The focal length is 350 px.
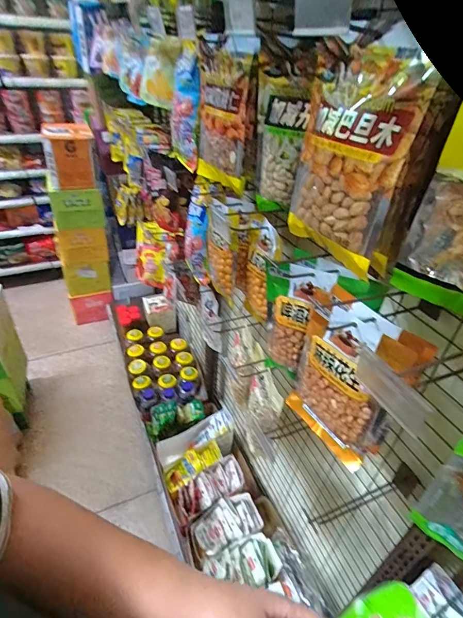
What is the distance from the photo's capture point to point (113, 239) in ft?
6.688

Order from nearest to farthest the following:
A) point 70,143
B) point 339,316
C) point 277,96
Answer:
1. point 339,316
2. point 277,96
3. point 70,143

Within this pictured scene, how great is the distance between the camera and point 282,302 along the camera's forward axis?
0.590 meters

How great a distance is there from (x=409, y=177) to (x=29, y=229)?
6.944 feet

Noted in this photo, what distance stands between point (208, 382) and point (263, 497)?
1.798ft

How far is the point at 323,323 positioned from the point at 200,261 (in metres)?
0.462

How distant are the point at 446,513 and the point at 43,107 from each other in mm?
2133

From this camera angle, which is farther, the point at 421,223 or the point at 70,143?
the point at 70,143

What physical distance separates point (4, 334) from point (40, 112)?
45.56 inches

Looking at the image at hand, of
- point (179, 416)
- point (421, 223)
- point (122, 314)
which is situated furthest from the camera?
point (122, 314)

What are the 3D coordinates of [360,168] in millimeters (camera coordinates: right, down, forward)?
(138, -150, 376)

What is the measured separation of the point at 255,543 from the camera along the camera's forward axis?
0.989 metres

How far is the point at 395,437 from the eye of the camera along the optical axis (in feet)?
1.972

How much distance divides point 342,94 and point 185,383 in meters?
1.293

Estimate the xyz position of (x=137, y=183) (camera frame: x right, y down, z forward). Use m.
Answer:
(-0.388, -0.517, 1.454)

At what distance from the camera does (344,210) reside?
1.339 ft

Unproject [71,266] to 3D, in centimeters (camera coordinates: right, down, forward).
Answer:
(-84.3, -22.2, 186.5)

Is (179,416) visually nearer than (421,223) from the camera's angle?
No

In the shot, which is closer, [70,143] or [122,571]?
[122,571]

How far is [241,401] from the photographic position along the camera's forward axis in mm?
943

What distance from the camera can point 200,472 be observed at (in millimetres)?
1149

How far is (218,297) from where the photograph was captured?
96.8 centimetres

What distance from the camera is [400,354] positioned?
423mm
